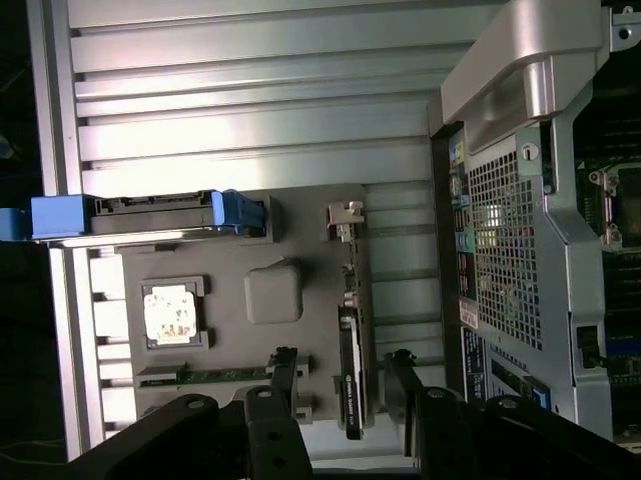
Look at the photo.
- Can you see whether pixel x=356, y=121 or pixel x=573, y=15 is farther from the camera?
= pixel x=356, y=121
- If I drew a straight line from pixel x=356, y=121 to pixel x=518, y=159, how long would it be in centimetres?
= 17.9
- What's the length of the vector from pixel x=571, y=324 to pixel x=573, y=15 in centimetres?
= 14.4
